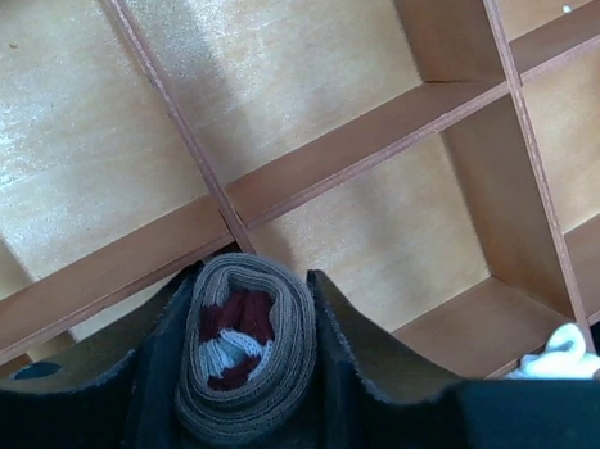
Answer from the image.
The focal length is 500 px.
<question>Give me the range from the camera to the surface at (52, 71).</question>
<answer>0.146m</answer>
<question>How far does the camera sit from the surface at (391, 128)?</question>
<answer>0.153m</answer>
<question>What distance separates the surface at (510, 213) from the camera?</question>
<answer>0.175m</answer>
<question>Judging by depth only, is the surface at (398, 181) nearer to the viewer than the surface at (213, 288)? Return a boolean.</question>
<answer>false</answer>
